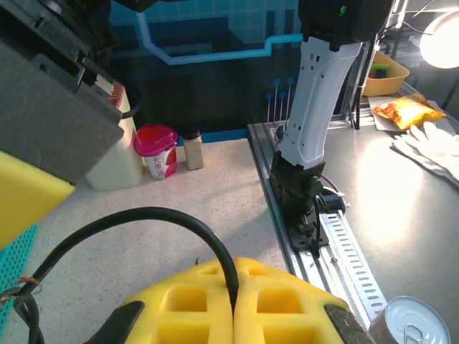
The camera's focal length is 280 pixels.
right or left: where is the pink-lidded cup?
left

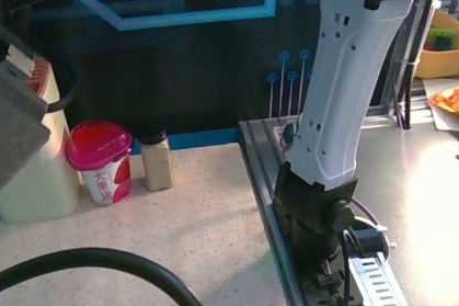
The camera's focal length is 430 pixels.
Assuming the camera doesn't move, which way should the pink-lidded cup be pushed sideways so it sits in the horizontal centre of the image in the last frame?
right

